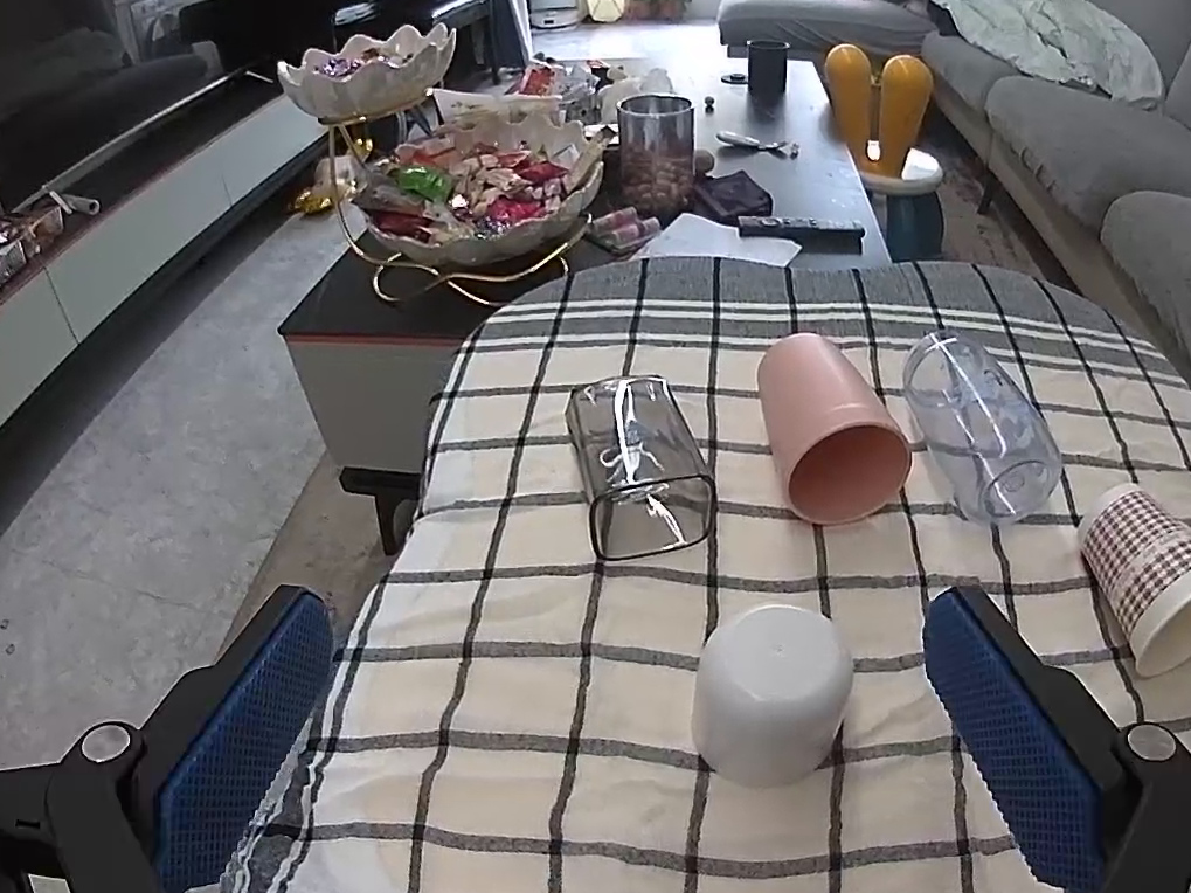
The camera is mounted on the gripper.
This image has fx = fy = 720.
Suppose the picture is reflected across a vertical line. Would the TV console then sit to the right or left of the plaid paper cup at (1163, 574)? Format: JSON
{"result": "right"}
If the wrist camera rolled 180 degrees about its lens axis, on which side of the plaid paper cup at (1163, 574) would the white cup at (774, 694) appear, right or left? Format: JSON
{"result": "right"}
Name the side of the TV console where the pink cup at (832, 428) isn't, left or right. Format: JSON
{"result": "left"}
If a horizontal line swept down the image from its top edge, which would it touch first, the pink cup at (832, 428) or the white cup at (774, 694)? Format: JSON
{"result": "the pink cup"}
